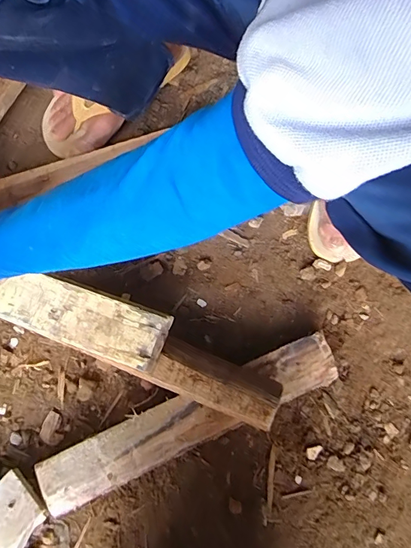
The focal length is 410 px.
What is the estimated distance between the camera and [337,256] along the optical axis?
20.13 inches

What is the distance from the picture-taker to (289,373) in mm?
447

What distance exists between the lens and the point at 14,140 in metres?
0.563

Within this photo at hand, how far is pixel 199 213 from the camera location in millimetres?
262

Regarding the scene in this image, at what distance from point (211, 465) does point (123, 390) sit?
0.430ft

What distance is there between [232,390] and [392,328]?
0.228 meters

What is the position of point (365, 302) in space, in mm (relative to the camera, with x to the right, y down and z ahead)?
(199, 35, 507)

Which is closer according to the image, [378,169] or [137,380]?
[378,169]

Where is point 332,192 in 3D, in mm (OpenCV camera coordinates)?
(58, -37, 186)

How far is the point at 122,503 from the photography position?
1.466 feet

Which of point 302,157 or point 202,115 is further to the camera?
point 202,115

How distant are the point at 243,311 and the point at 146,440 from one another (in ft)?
0.604

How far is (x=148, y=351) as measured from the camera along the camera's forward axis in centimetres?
40.7

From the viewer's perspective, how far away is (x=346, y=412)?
471 mm

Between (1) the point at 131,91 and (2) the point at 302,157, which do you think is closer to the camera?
(2) the point at 302,157

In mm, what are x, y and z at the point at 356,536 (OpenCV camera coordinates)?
(161, 279, 434)

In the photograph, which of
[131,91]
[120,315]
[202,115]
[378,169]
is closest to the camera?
[378,169]

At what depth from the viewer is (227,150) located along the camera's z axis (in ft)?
0.748

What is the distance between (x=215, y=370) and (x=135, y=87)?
33.3cm

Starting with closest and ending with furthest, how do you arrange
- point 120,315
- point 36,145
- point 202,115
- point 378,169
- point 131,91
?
point 378,169 → point 202,115 → point 120,315 → point 131,91 → point 36,145

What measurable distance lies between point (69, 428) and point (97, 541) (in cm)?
12.1

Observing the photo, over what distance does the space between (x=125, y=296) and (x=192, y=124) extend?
293 millimetres

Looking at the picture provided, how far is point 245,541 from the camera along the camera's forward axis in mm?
432
